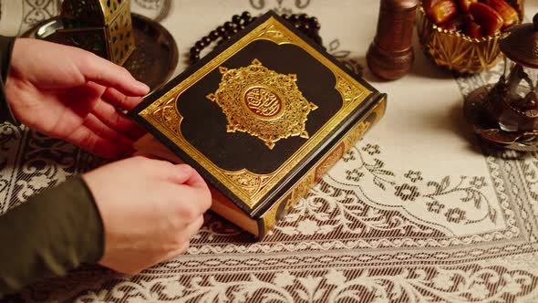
**Question:** Of the two, the black beads at (244, 22) and the quran book at (259, 120), which one is farther back?
A) the quran book
B) the black beads
**Answer:** B

**Question:** For a two-finger grasp, how wide is the quran book at (259, 120)?
A) 349 mm
B) 188 mm
C) 101 mm
D) 55 mm
**Answer:** B

**Question:** Range to the brass tray at (142, 57)?
A) 2094 mm
B) 1001 mm
C) 4379 mm
D) 479 mm
**Answer:** B

